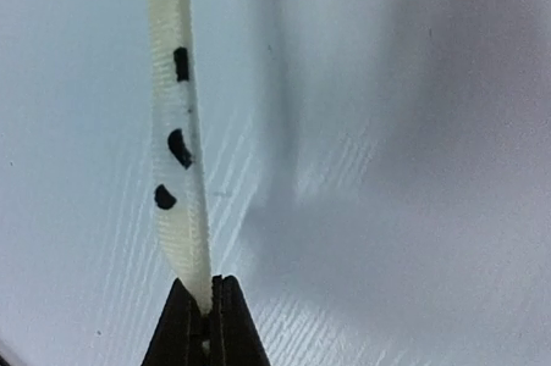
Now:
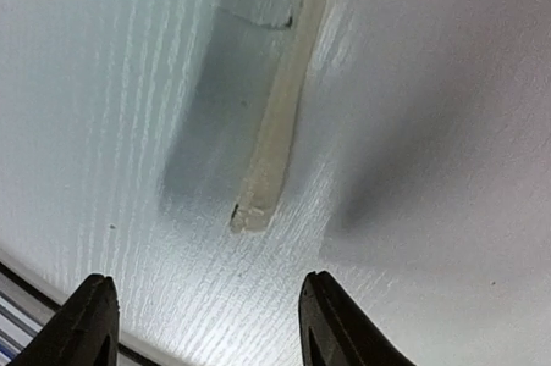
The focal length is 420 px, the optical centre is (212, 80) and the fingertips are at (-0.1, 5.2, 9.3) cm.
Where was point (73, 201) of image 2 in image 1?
[71, 310]
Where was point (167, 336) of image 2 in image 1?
out of view
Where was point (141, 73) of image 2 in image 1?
[130, 218]
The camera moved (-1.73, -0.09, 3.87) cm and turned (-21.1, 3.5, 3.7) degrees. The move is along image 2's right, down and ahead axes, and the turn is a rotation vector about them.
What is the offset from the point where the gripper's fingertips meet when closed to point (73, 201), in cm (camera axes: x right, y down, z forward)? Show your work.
Match in image 1: (71, 310)
Lens distortion: too large to triangulate
Depth by eye: about 12.9 cm
Right of the camera: about -4.6 cm
Down from the camera: about 4.0 cm
Offset = (right, down, depth) - fingertips = (-4.6, 4.0, 12.9) - (-0.1, 5.2, 9.3) = (-4.5, -1.2, 3.6) cm
Between the fingers? no
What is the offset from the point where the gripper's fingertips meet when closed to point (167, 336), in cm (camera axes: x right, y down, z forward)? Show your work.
Match in image 1: out of view, so can't triangulate
Depth by eye: about 13.6 cm
Right of the camera: about -1.7 cm
Down from the camera: about 9.5 cm
Offset = (right, down, depth) - fingertips = (-1.7, 9.5, 13.6) - (-0.1, 5.2, 9.3) = (-1.6, 4.3, 4.3) cm
Between the fingers? no
